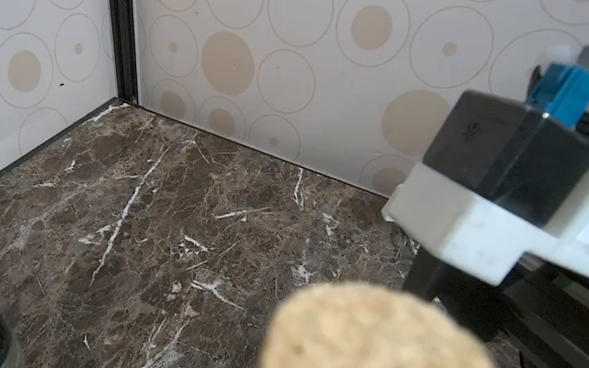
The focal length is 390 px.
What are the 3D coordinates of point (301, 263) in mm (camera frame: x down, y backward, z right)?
(99, -504, 6)

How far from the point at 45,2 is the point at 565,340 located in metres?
0.683

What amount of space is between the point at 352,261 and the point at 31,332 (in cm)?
38.7

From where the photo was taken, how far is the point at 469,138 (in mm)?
121

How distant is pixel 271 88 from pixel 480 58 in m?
0.316

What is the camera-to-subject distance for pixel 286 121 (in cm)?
72.0

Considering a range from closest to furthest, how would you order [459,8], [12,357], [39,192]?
1. [12,357]
2. [39,192]
3. [459,8]

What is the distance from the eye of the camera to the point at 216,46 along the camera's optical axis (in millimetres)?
686

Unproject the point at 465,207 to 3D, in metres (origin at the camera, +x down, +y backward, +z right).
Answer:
(0.007, -0.111, 0.045)

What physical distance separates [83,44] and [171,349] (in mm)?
523

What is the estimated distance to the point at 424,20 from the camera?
583 millimetres

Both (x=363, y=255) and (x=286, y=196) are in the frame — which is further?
(x=286, y=196)

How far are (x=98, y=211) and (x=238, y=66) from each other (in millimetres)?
346

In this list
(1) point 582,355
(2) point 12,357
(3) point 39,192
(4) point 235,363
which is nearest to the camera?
(2) point 12,357

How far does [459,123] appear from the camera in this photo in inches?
4.98

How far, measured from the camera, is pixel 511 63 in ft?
1.907

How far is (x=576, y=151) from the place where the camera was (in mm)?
112

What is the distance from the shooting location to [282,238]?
530mm

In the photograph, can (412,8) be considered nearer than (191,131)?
Yes

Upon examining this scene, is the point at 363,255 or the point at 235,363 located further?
the point at 363,255

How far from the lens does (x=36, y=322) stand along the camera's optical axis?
0.362 m

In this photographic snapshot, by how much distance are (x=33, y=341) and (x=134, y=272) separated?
0.122 m

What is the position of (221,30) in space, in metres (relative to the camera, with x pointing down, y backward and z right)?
(-0.245, -0.669, -0.129)
